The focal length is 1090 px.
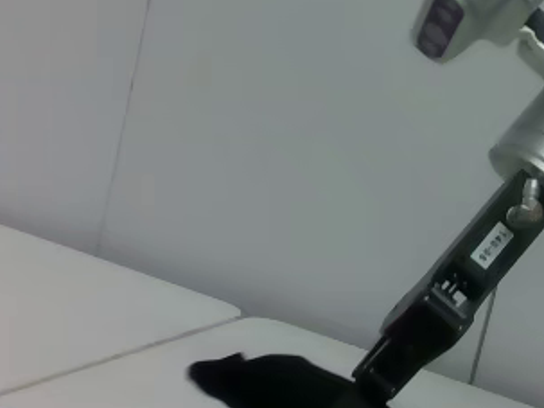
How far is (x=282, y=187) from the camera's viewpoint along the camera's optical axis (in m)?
0.948

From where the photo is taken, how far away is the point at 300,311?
944 millimetres

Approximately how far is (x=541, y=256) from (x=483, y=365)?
0.100m

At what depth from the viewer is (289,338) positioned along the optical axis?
888 millimetres

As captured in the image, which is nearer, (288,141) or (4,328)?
(4,328)

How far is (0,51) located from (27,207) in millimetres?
149

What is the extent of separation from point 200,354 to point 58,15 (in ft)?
1.279

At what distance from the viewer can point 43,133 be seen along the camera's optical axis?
3.388ft

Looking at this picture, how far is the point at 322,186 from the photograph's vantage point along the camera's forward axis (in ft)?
3.064

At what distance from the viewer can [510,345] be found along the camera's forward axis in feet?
2.863

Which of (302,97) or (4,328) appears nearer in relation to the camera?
(4,328)

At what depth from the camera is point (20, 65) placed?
3.396ft

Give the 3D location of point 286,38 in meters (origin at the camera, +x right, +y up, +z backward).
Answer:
(0.012, 0.143, -0.939)

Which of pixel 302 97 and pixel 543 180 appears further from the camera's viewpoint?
pixel 302 97

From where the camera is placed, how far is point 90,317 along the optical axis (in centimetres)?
82.6

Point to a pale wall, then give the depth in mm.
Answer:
(203, 11), 965 mm

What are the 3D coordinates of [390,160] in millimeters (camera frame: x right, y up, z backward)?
(99, 36, -909)

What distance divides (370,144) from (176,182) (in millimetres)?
185
